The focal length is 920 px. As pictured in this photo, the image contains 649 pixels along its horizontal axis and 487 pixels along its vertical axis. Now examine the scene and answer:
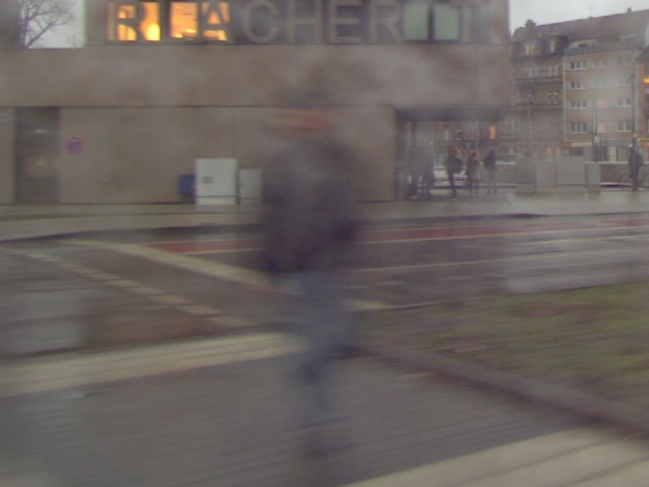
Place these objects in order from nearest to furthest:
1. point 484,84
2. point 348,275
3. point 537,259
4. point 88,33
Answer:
point 348,275 → point 537,259 → point 484,84 → point 88,33

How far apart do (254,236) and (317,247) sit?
13.4 inches

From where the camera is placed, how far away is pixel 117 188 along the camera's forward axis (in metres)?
29.8

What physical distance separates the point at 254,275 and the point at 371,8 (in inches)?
952

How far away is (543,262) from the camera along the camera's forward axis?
8.17 m

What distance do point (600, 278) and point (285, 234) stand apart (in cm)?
599

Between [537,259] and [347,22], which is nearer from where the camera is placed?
[537,259]

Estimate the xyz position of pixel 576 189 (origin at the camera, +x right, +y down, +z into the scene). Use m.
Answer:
(10.04, -1.98, 35.74)

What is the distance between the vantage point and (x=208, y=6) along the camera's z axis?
2869 centimetres

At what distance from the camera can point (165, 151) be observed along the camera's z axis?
2926 centimetres

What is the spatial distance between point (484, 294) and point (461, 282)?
0.27 meters

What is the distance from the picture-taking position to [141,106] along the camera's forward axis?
29.2m

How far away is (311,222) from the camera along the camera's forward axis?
473 cm

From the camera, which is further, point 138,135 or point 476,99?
point 138,135

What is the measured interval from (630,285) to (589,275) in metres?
0.84

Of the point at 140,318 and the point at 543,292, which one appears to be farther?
the point at 140,318

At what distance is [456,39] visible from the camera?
1084 inches

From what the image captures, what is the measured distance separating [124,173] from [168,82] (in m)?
2.97

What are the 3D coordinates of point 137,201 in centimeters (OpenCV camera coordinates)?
(-550, -128, 2959)

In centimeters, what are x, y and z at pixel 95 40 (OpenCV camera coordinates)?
(-677, -594, 2929)

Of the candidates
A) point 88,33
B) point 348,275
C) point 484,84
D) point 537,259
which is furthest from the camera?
point 88,33

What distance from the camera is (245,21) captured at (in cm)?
2847

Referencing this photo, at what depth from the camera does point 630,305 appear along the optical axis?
785 centimetres
